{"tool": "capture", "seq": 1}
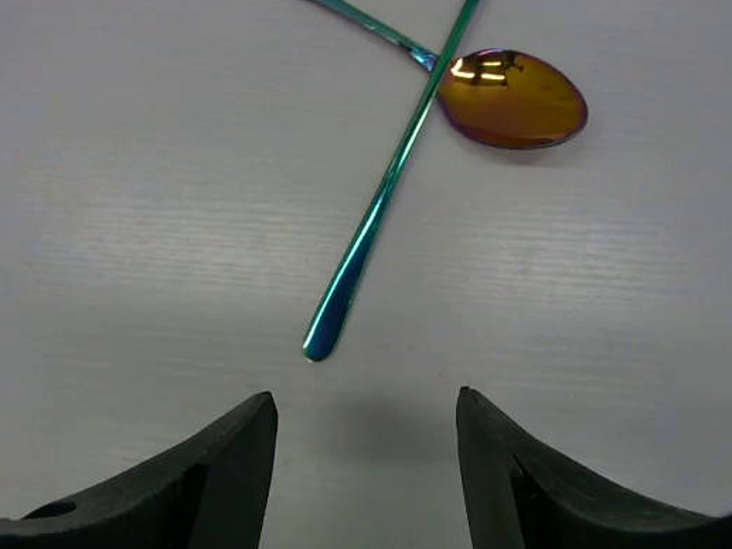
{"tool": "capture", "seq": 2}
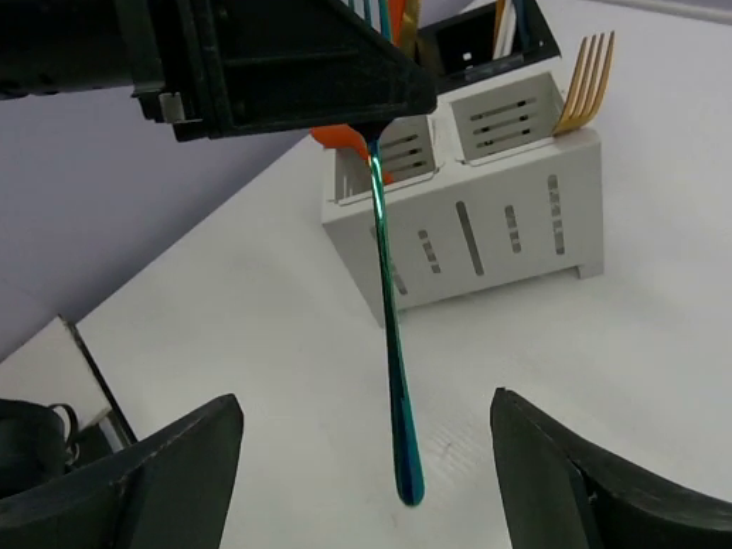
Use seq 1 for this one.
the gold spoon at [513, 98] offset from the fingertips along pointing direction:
10.1 cm.
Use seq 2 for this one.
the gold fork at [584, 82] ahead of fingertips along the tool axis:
22.9 cm.
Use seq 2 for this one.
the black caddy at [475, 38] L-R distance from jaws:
Right by 8.5 cm.
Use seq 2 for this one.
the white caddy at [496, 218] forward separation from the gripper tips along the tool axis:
22.9 cm.
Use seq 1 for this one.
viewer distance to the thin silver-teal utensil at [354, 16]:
20.4 cm.
